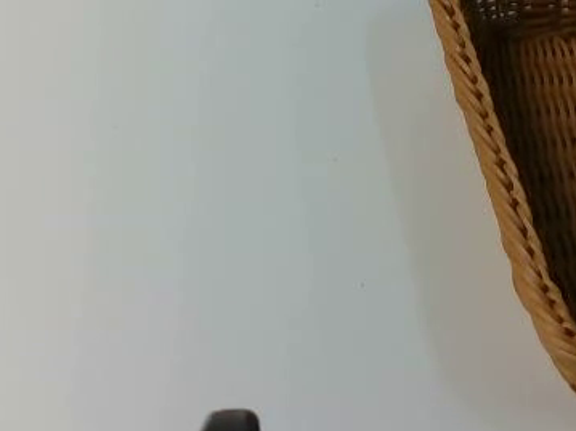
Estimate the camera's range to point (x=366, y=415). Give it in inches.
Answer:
about 17.4 in
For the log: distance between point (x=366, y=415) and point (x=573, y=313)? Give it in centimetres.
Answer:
about 11.2 cm
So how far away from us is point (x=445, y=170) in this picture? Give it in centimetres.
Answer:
about 53.5 cm
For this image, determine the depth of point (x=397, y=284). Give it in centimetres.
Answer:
about 48.6 cm
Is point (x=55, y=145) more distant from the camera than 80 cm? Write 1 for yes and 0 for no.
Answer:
0
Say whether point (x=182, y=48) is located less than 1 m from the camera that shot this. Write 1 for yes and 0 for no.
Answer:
1
